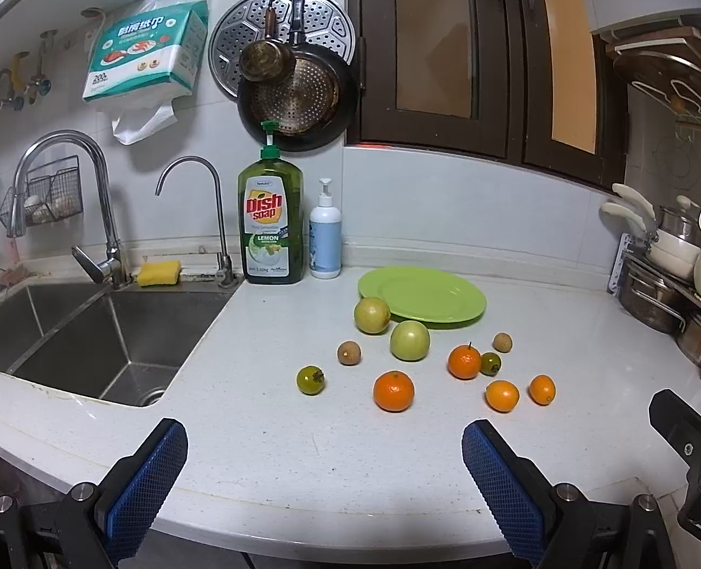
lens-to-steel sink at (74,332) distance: 0.493 metres
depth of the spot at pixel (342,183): 0.651 metres
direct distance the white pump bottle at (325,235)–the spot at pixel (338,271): 0.082 metres
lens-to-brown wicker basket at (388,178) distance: not found
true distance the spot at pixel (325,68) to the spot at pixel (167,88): 0.291 metres
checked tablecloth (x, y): not found
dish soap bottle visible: yes
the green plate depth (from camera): 0.566 metres
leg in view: no
